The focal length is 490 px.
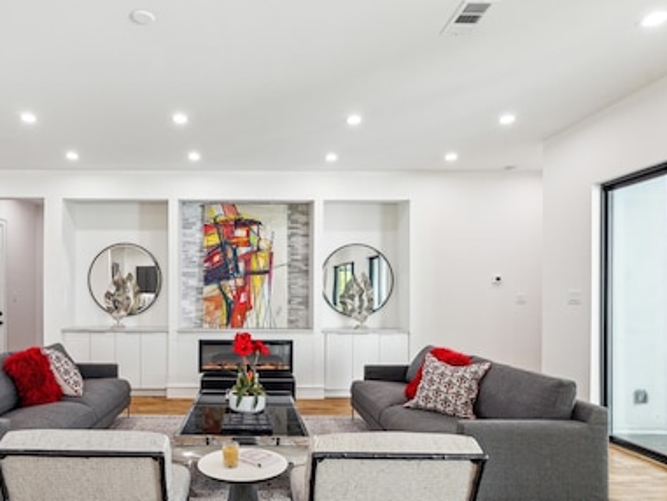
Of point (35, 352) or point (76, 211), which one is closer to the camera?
point (35, 352)

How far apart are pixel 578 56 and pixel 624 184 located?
1545 mm

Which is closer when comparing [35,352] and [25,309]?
[35,352]

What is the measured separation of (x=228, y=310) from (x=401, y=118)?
2989 mm

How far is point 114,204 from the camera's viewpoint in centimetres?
593

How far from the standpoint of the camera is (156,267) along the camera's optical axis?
5.93 metres

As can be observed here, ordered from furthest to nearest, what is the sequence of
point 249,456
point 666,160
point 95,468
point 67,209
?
point 67,209
point 666,160
point 249,456
point 95,468

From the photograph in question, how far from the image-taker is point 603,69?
380 cm

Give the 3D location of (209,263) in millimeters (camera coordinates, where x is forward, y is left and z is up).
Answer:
(5939, 1586, -170)

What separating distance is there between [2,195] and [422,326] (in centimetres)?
534

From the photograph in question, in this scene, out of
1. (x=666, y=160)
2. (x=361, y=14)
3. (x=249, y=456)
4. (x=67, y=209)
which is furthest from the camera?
(x=67, y=209)

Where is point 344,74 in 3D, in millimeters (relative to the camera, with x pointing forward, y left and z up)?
(3526, -34, 1188)

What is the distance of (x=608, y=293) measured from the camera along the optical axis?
471 cm

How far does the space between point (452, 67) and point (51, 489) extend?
11.1ft

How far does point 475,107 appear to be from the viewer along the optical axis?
4.31 m

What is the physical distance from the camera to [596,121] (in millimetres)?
4743

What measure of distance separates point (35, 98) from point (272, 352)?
355 cm

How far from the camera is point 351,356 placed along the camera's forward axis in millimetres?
5859

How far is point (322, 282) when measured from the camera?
20.1 feet

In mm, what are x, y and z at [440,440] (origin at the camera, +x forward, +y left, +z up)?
(1699, -353, -657)

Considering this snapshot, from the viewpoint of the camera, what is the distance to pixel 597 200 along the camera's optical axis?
481 centimetres

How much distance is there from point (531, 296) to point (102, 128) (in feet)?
17.2

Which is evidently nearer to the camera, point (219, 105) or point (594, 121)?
point (219, 105)
